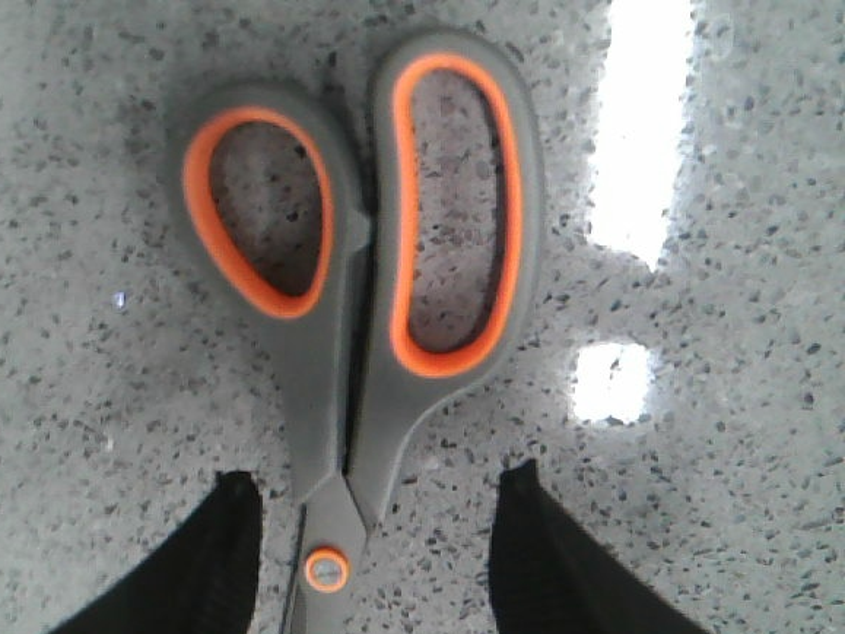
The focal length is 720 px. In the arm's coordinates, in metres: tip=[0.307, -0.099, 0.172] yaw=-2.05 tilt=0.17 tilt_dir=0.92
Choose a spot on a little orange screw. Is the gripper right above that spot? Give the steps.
Little orange screw: pixel (327, 571)
Spot straight below the gripper: (407, 411)
Error right in the image ≈ -0.017 m
Error up in the image ≈ -0.043 m
Image right, in the arm's axes = (cos(yaw), sin(yaw)) = (cos(-2.05), sin(-2.05)) = (-0.461, -0.887)
Image up, in the arm's axes = (-sin(yaw), cos(yaw)) = (0.887, -0.461)
Move = error right × image right + error up × image up = -0.017 × (-0.461, -0.887) + (-0.043) × (0.887, -0.461) = (-0.030, 0.035) m
New position = tip + move = (0.307, -0.099) + (-0.030, 0.035) = (0.277, -0.064) m
Distance to move = √((-0.030)² + 0.035²) = 0.046 m
Lined up (within 0.02 m)? 0.046 ≥ 0.02, so no
